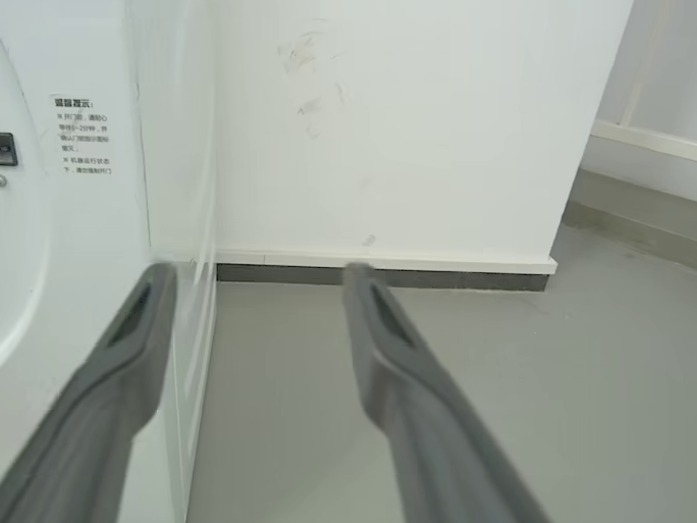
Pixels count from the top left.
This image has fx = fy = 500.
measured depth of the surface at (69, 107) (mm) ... 270
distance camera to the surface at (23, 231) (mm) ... 322
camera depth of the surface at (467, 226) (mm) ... 1049
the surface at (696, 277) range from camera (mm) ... 1262
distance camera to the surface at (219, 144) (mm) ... 907
